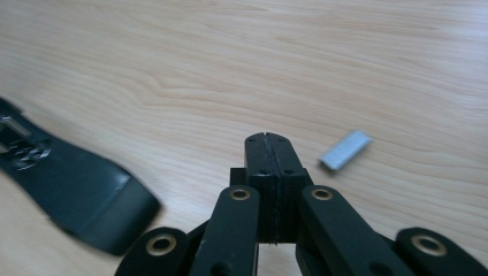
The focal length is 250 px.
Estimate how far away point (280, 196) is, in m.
0.074
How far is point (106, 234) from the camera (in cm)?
14.3
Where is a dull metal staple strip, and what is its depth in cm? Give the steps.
Pixel: (345, 150)
Edge pixels: (338, 142), (352, 158)
Apparent size = √((352 - 338)² + (158 - 142)²) = 21 px
True size ≈ 1.3 cm
Distance = focal length × true size / apparent size = 250 × 1.3 / 21 = 15.5 cm
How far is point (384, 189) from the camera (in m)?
0.151
